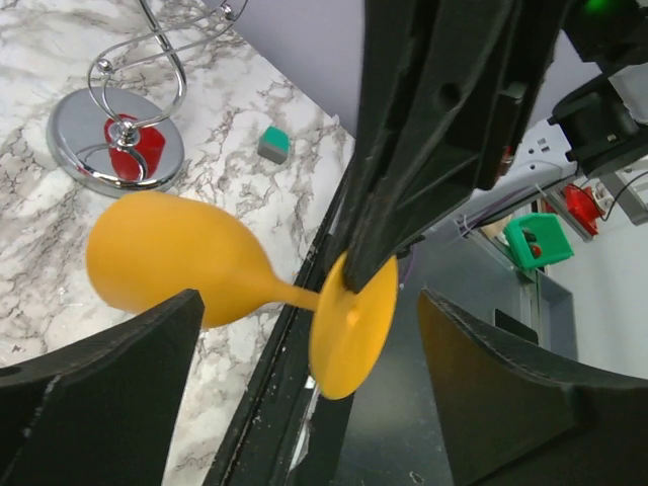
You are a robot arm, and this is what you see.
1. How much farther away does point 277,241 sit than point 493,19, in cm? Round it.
45
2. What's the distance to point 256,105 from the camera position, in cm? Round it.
65
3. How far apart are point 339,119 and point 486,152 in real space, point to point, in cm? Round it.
67
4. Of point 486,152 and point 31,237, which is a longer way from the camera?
point 31,237
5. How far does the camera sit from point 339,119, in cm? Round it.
80
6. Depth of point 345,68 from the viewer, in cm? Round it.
72
